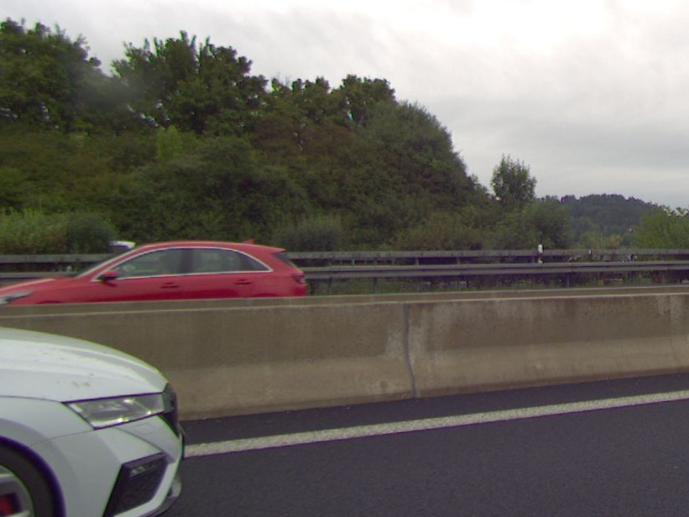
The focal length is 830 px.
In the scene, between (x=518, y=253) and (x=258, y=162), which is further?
(x=258, y=162)

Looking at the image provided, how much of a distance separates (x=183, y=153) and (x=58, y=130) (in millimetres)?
6107

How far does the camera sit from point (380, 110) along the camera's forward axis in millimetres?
53763

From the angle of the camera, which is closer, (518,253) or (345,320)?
(345,320)

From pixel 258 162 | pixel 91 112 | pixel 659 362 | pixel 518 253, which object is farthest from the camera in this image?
pixel 91 112

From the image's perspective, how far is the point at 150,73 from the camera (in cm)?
5202

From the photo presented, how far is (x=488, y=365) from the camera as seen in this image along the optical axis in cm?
766

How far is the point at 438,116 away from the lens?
55.2 metres

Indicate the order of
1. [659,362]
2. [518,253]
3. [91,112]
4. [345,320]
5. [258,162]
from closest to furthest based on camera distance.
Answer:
[345,320] < [659,362] < [518,253] < [258,162] < [91,112]

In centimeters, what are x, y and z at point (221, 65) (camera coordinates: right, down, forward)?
(-699, -1103, 5132)

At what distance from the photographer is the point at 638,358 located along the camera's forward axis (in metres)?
8.16

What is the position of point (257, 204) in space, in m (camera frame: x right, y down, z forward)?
(-4.29, -2.73, 44.59)

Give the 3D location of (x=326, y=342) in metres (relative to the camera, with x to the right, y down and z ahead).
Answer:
(-0.12, 0.69, 7.32)

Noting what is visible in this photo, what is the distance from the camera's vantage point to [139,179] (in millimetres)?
42327

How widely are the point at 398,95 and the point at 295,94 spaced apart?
24.1 ft

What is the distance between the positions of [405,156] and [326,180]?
5668mm

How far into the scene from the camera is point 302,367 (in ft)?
23.6

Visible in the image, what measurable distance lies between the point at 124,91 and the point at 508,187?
957 inches

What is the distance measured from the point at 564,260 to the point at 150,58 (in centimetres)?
3263

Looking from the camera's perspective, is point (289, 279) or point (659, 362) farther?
point (289, 279)

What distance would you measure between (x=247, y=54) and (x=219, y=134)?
10.7 m

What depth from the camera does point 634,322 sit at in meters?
8.36

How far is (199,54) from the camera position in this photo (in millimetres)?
49943
